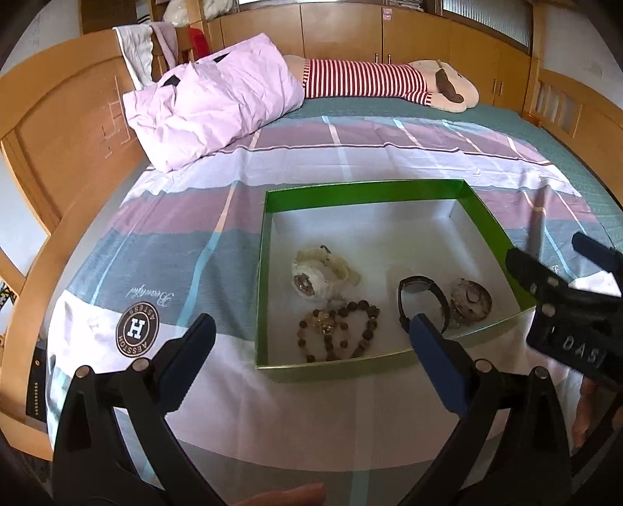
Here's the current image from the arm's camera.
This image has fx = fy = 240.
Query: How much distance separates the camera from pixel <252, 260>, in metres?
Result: 0.305 metres or so.
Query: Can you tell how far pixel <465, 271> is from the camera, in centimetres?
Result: The depth is 26.7 centimetres.
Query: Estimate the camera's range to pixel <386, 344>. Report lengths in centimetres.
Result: Roughly 22.0 centimetres.
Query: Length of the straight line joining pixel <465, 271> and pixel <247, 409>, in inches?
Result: My estimate is 11.9 inches.
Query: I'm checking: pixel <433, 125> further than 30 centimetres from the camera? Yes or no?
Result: yes
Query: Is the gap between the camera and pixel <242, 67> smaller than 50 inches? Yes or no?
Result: yes
